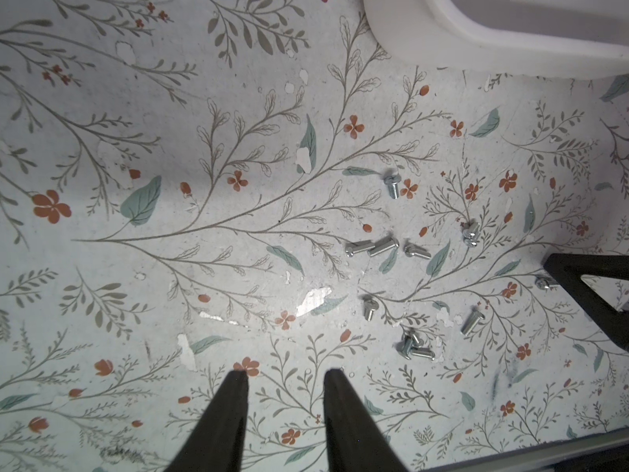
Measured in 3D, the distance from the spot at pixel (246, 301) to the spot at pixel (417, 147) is 0.16 metres.
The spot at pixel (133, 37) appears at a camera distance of 0.14 metres.
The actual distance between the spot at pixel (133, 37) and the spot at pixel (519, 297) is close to 0.35 metres.
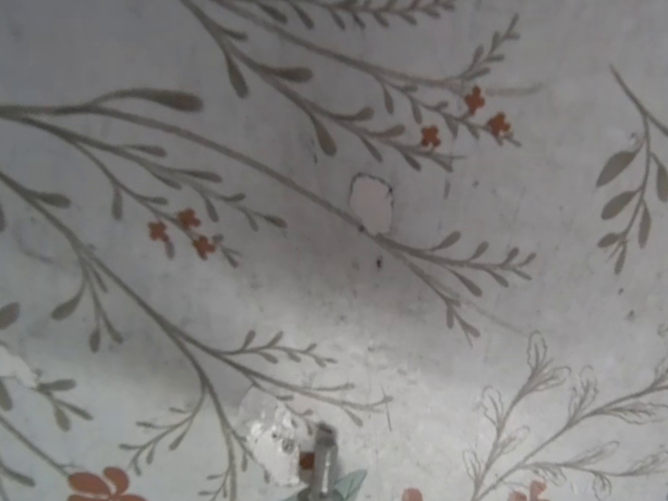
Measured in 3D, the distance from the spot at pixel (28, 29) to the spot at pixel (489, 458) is 0.12 metres.
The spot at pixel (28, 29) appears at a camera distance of 0.09 metres.
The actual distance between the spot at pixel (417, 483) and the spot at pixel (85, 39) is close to 0.11 metres.
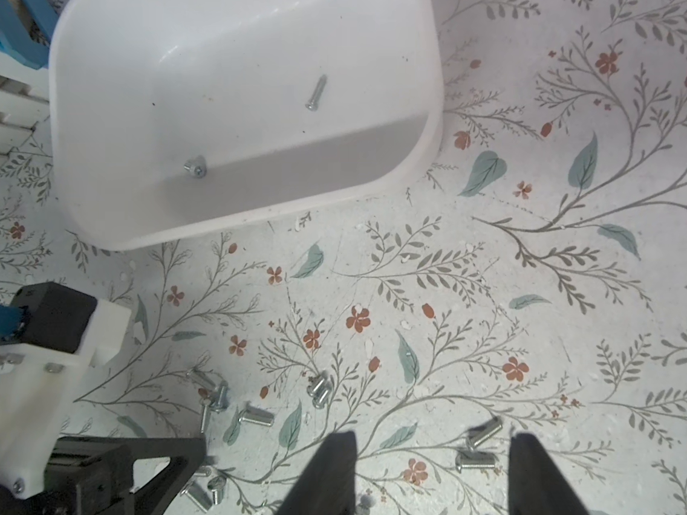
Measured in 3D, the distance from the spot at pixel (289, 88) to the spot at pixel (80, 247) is 0.22 metres.
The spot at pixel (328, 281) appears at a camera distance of 0.29 metres.
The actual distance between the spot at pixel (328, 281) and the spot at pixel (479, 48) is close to 0.18 metres.
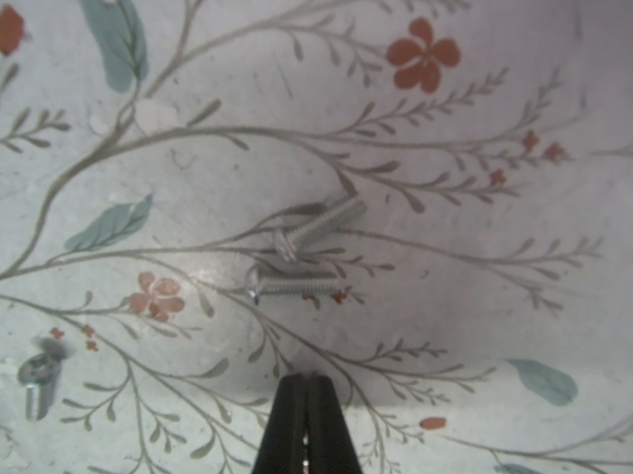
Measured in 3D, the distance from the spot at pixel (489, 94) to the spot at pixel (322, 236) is 0.05 metres.
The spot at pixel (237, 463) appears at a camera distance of 0.12 metres.
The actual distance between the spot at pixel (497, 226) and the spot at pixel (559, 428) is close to 0.07 metres.
